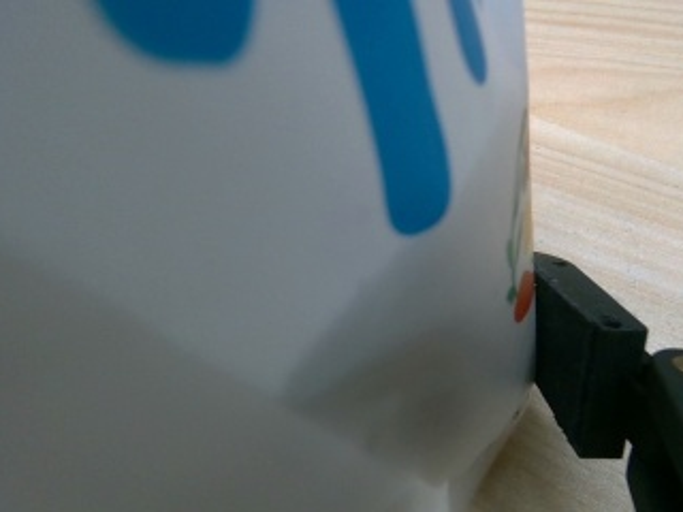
In this picture, how far from the camera is the surface at (515,436)?
a. 0.106 metres b. 0.200 metres
a
Does the surface at (679,39) lie beyond 0.07 metres of the camera?
a. Yes b. No
a
Tell me the distance between the camera and the surface at (615,144).
a. 0.142 metres b. 0.071 metres
a
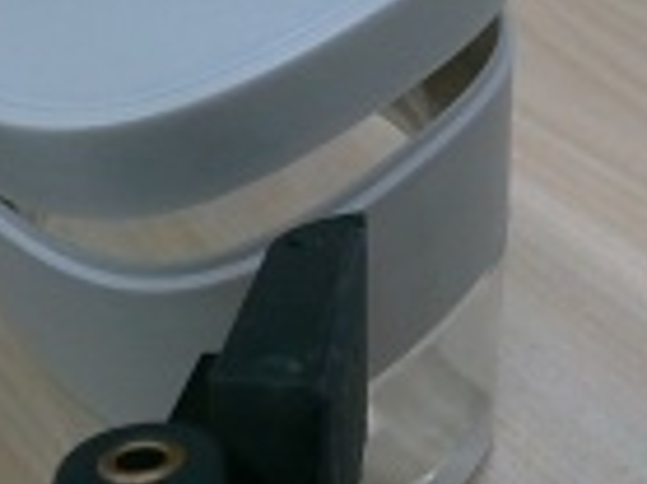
In this picture, how far from the camera is the container @ (155,25)?
a. 0.324 metres b. 0.533 metres c. 0.120 metres d. 0.197 metres
c
Does the surface at (100,388) lie beyond 0.3 metres of the camera?
a. No b. Yes
a
Tell me the distance between the camera and the surface at (537,388).
a. 0.033 metres b. 0.215 metres c. 0.062 metres d. 0.115 metres
b
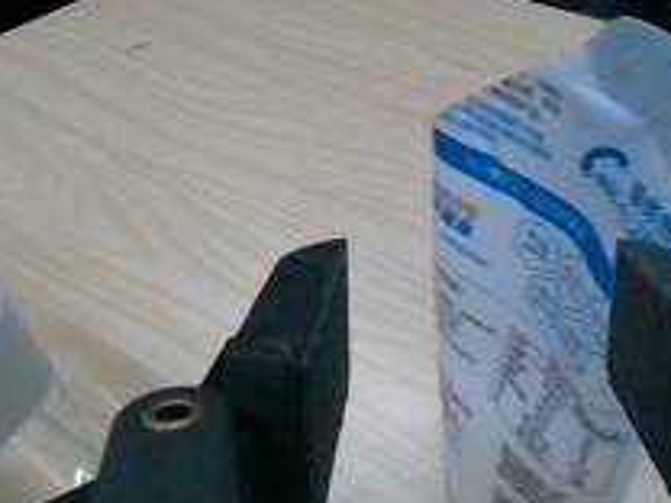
In this picture, how far from the camera is the pouch @ (572,349)?
a. 0.032 metres b. 0.146 metres c. 0.068 metres
b
Does the surface at (275,104) lie beyond 0.21 metres of the camera?
a. Yes b. No
a
Tell me the distance between the camera and the surface at (17,85).
a. 0.510 metres b. 0.260 metres
a
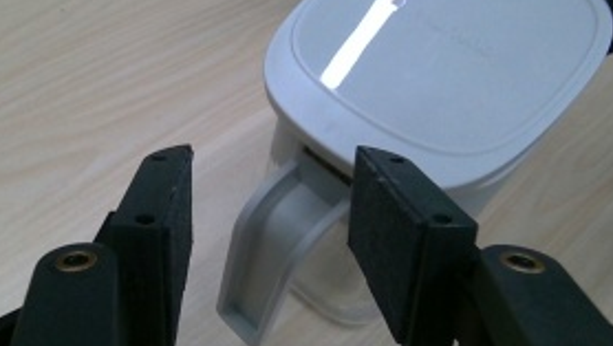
In this picture, how far from the camera is the side handle @ (272,254)?
a. 0.289 metres b. 0.143 metres
b
Does the surface at (252,9) lie beyond 0.8 metres of the camera?
a. No b. Yes
a
Tell me the distance between the camera and the surface at (362,153).
a. 0.219 metres b. 0.459 metres c. 0.049 metres d. 0.104 metres
d
